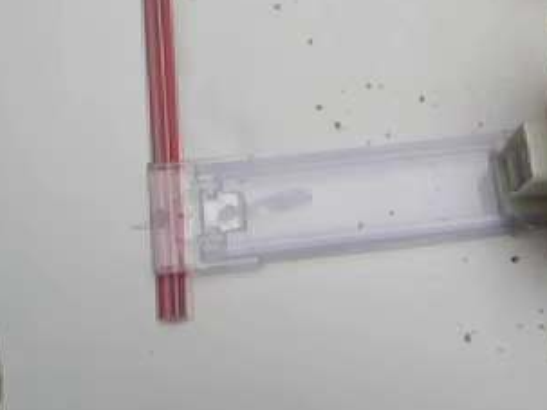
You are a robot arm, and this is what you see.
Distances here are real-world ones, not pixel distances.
Checking: how far is the spot at pixel column 333, row 60 from the spot at pixel column 300, row 168? Roughly is fine. Answer in a sentence.
The estimated distance from the spot at pixel column 300, row 168 to the spot at pixel column 333, row 60 is 4 cm.
What's the depth to the spot at pixel column 333, row 60? Roughly is fine. Answer in a sentence.
The spot at pixel column 333, row 60 appears at a camera distance of 32 cm.
Report the depth value at the spot at pixel column 524, row 2. Roughly is fine. Answer in a sentence.
The distance from the camera to the spot at pixel column 524, row 2 comes out to 32 cm.
please estimate depth for the spot at pixel column 120, row 233
Roughly is fine. Answer in a sentence.
The spot at pixel column 120, row 233 has a depth from the camera of 32 cm.
distance the spot at pixel column 338, row 365 and the spot at pixel column 150, row 38
Roughly is fine. Answer in a sentence.
distance from the spot at pixel column 338, row 365 to the spot at pixel column 150, row 38 is roughly 14 cm
Work out how far the spot at pixel column 120, row 233 is from the spot at pixel column 443, row 56. Roughly is fine. Answer in a sentence.
As the crow flies, the spot at pixel column 120, row 233 to the spot at pixel column 443, row 56 is 13 cm.
Looking at this photo, what's the depth of the spot at pixel column 300, row 168? Roughly is fine. Answer in a sentence.
The range from the camera to the spot at pixel column 300, row 168 is 32 cm.
